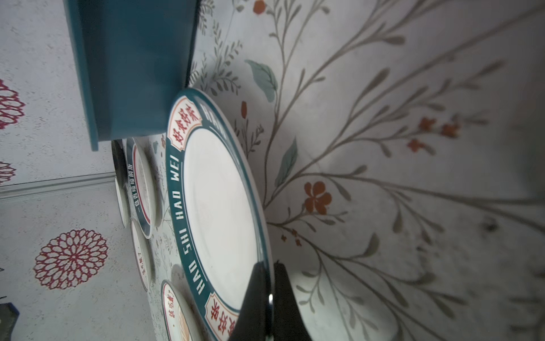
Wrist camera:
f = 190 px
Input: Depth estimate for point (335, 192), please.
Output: Looks like 83 mm.
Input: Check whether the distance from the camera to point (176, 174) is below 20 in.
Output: yes
